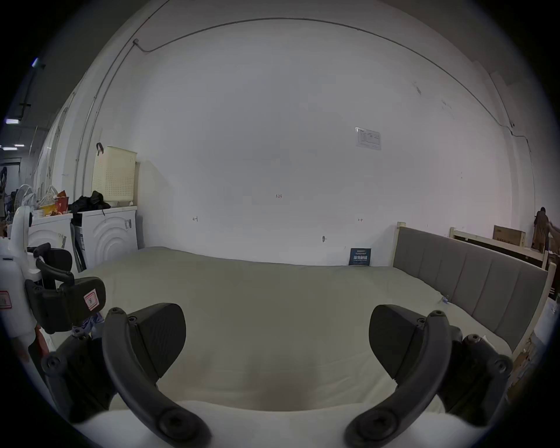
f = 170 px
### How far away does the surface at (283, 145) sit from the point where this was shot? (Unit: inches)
42.8

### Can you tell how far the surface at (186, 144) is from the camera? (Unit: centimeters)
110.5

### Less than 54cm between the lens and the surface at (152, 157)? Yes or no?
no

